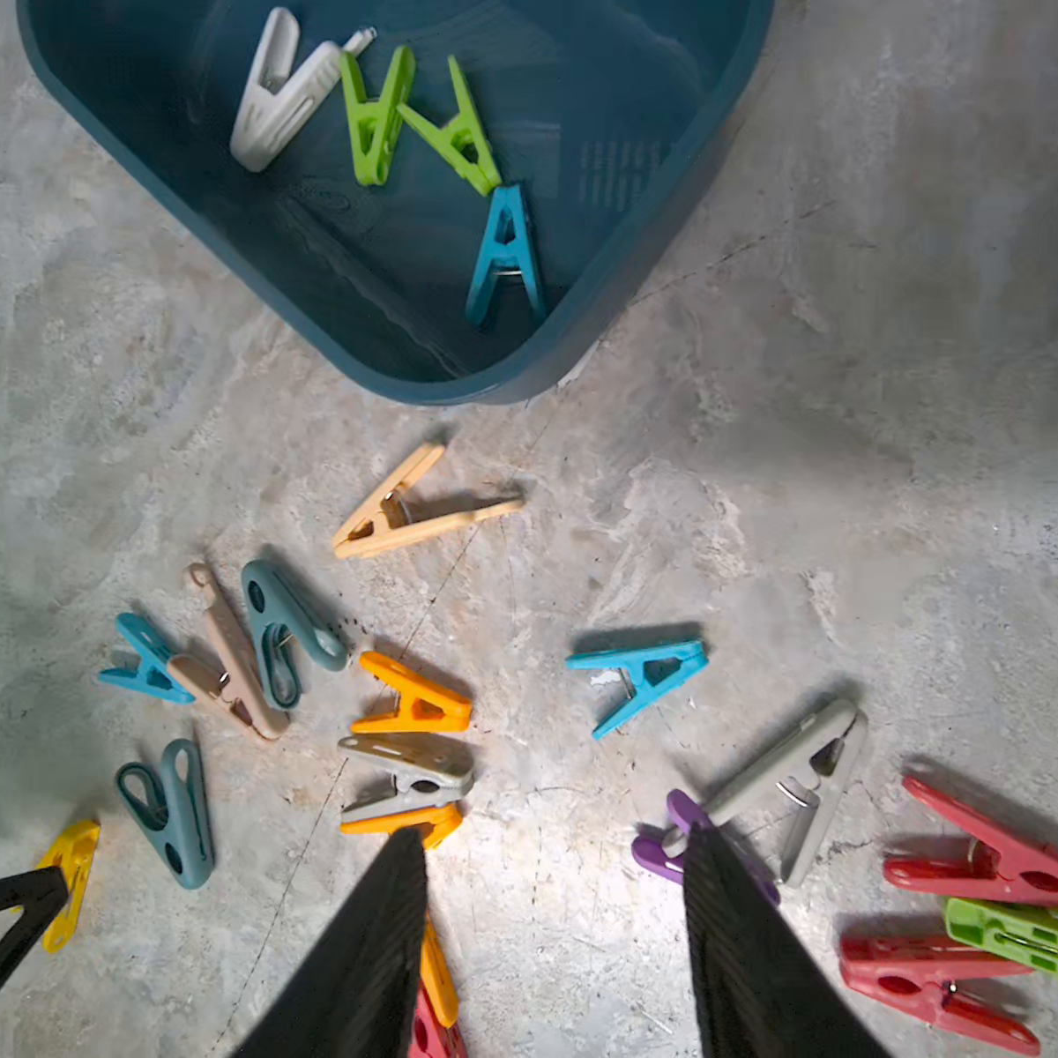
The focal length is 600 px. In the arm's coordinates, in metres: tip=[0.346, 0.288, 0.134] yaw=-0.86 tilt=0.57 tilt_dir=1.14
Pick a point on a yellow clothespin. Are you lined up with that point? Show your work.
Yellow clothespin: pixel (378, 526)
Going straight down, the gripper lands at: (623, 696)
Gap right in the image ≈ -0.093 m
Gap up in the image ≈ 0.055 m
Image right, in the arm's axes = (cos(yaw), sin(yaw)) = (cos(-0.86), sin(-0.86)) = (0.652, -0.758)
Image up, in the arm's axes = (-sin(yaw), cos(yaw)) = (0.758, 0.652)
Move = gap right × image right + gap up × image up = -0.093 × (0.652, -0.758) + 0.055 × (0.758, 0.652) = (-0.019, 0.106) m
Goal = tip + move = (0.346, 0.288) + (-0.019, 0.106) = (0.327, 0.394) m
Distance to move = √((-0.019)² + 0.106²) = 0.108 m
Lined up (within 0.02 m)? 0.108 ≥ 0.02, so no
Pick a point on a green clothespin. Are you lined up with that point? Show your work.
Green clothespin: pixel (1024, 935)
Going straight down, the gripper lands at: (623, 696)
Gap right in the image ≈ 0.117 m
Gap up in the image ≈ -0.057 m
Image right, in the arm's axes = (cos(yaw), sin(yaw)) = (cos(-0.86), sin(-0.86)) = (0.652, -0.758)
Image up, in the arm's axes = (-sin(yaw), cos(yaw)) = (0.758, 0.652)
Move = gap right × image right + gap up × image up = 0.117 × (0.652, -0.758) + (-0.057) × (0.758, 0.652) = (0.033, -0.126) m
Goal = tip + move = (0.346, 0.288) + (0.033, -0.126) = (0.379, 0.162) m
Distance to move = √(0.033² + (-0.126)²) = 0.130 m
Lined up (within 0.02 m)? 0.130 ≥ 0.02, so no
